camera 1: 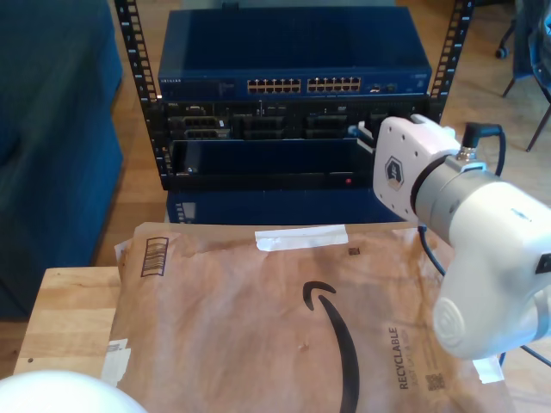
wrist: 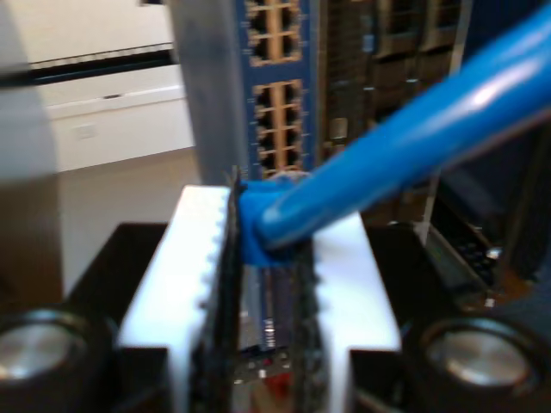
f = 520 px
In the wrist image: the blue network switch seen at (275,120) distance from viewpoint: 28.6 centimeters
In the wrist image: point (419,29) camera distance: 26.5 centimeters
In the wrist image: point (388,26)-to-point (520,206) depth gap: 20.2 centimeters
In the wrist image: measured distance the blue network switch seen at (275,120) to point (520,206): 28.1 centimeters
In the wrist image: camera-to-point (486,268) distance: 49.5 centimeters
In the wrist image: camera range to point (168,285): 7.5 centimeters
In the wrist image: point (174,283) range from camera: 7.6 centimeters
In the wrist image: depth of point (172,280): 7.6 centimeters
